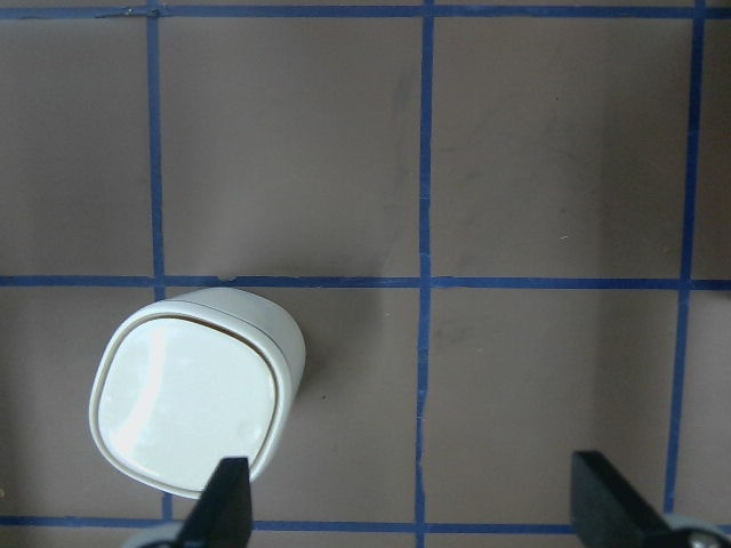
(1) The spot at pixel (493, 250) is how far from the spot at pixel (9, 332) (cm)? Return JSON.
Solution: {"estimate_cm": 45.3}
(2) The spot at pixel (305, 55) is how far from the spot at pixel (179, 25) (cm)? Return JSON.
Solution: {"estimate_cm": 11.1}
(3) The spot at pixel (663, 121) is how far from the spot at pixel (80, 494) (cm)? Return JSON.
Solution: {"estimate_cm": 64.1}
